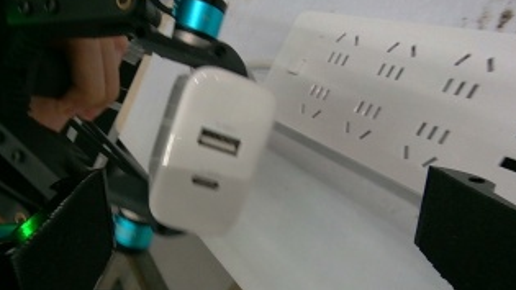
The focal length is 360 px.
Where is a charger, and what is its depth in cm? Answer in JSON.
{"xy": [210, 153], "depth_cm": 10.2}
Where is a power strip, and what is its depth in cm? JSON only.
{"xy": [448, 87], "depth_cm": 18.3}
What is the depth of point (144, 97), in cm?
52.5
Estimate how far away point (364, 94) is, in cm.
21.9
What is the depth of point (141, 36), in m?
0.117
